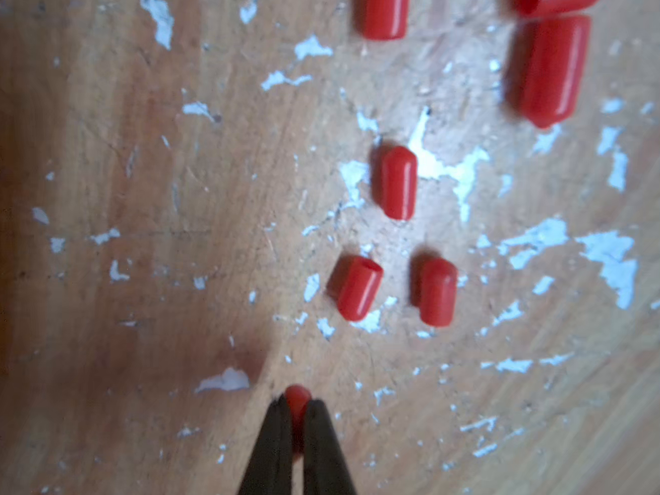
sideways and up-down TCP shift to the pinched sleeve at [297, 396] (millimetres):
1 to the right / 2 up
